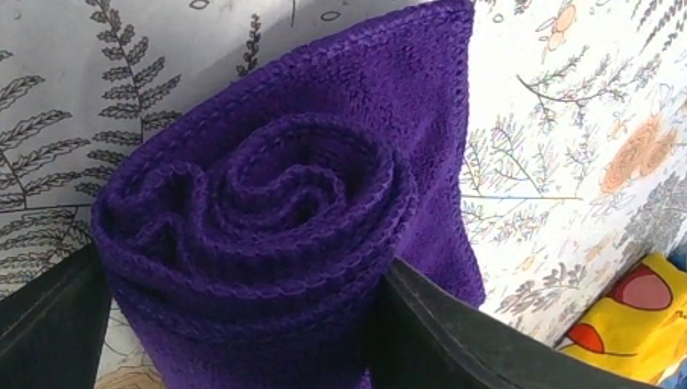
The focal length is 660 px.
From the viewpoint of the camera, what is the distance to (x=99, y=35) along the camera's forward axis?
114mm

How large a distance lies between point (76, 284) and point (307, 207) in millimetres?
46

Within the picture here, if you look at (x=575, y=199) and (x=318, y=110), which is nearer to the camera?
(x=318, y=110)

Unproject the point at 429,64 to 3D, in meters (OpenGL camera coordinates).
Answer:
(0.021, 0.033, -0.167)

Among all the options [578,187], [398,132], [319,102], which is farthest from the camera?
[578,187]

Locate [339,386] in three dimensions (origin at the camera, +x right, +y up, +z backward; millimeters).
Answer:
(-1, -41, -142)

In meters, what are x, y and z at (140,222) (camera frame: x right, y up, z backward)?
(-0.039, -0.005, -0.121)

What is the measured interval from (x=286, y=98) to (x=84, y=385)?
72mm

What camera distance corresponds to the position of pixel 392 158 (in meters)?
0.13

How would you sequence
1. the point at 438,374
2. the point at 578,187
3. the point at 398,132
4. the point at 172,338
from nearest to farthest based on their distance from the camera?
1. the point at 438,374
2. the point at 172,338
3. the point at 398,132
4. the point at 578,187

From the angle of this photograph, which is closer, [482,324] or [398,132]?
[482,324]

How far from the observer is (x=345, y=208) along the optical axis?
0.413 feet

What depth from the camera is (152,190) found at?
0.399 ft

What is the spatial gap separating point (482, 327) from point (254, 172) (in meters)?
0.06

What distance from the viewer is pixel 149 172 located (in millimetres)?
125

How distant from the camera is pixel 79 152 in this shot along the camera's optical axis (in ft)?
0.41

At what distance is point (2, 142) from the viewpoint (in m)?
0.11

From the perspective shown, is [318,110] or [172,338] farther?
[318,110]

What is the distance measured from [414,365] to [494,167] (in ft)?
0.54

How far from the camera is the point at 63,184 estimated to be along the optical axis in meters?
0.13

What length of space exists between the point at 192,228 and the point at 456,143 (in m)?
0.10

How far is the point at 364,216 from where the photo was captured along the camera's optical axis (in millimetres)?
123
